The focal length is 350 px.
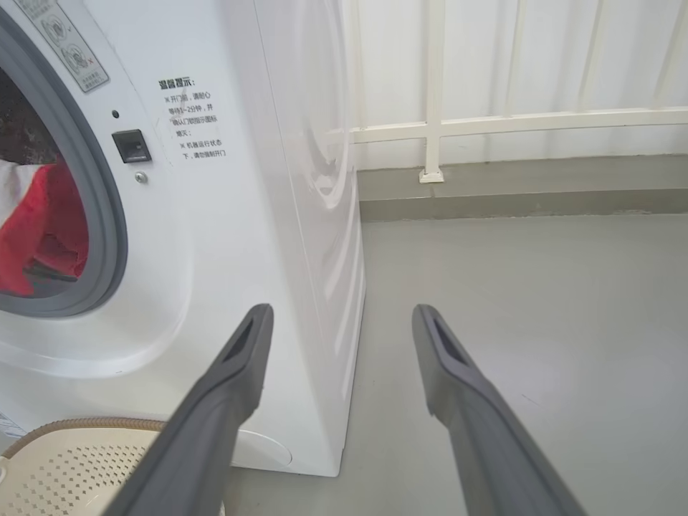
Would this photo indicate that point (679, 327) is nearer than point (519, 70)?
Yes

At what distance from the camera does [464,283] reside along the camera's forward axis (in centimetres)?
79.9

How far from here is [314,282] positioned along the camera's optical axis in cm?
34.0

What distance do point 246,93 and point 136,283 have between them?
0.206 metres

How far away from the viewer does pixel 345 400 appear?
0.503m

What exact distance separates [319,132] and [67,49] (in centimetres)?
21.2

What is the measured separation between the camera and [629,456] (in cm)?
44.5

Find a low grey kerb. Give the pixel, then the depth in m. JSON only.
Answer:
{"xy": [554, 187], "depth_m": 0.999}

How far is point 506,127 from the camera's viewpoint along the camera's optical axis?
3.401 ft

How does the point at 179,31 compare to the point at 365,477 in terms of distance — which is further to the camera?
the point at 365,477

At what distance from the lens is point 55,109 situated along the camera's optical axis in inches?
9.06

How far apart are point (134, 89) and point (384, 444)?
0.506 metres

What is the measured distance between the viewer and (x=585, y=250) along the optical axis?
0.844 metres

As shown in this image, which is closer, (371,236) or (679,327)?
(679,327)

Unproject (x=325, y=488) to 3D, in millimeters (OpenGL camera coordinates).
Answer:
(-25, -313, -450)

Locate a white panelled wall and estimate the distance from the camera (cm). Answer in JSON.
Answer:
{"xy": [590, 50], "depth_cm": 94.7}

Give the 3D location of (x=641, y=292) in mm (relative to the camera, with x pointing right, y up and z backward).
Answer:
(596, -68, -705)

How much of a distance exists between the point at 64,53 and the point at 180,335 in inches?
8.72

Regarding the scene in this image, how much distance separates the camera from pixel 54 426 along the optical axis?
0.415 metres
